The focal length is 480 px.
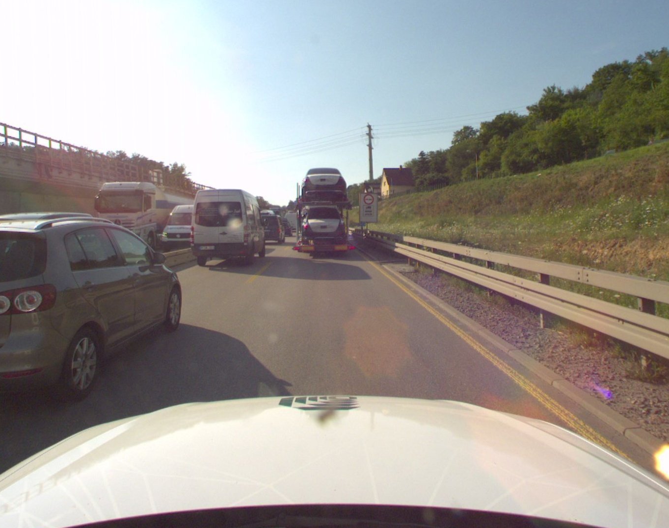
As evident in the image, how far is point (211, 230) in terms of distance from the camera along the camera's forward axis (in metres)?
15.0

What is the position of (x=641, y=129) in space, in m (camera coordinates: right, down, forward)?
(39.32, -17.34, 62.03)

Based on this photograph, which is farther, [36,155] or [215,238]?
[36,155]

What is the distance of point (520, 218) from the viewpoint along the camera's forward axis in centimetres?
3944

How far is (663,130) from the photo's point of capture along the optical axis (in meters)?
58.6

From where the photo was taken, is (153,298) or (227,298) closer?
(153,298)

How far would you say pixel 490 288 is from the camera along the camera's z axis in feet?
27.9

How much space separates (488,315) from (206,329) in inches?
164

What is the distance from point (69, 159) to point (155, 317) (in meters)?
27.9

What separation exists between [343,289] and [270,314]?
2.88 metres

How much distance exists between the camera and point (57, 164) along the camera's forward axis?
27.5 metres

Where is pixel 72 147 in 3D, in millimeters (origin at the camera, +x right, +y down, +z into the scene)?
(-16801, -7343, 29039)

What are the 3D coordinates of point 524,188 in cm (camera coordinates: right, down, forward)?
(1758, -701, 4487)

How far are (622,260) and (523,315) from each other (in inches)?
327

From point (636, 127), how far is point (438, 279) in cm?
6593

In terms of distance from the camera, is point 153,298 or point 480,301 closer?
point 153,298

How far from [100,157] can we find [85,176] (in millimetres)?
2568

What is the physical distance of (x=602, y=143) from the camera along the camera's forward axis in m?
65.8

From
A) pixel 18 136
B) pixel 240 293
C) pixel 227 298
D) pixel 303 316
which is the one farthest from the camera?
pixel 18 136

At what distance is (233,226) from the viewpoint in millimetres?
15103

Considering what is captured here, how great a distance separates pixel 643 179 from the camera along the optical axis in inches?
1249

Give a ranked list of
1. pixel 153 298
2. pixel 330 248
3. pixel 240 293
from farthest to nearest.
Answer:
pixel 330 248 → pixel 240 293 → pixel 153 298

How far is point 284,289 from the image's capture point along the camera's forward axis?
34.6 ft
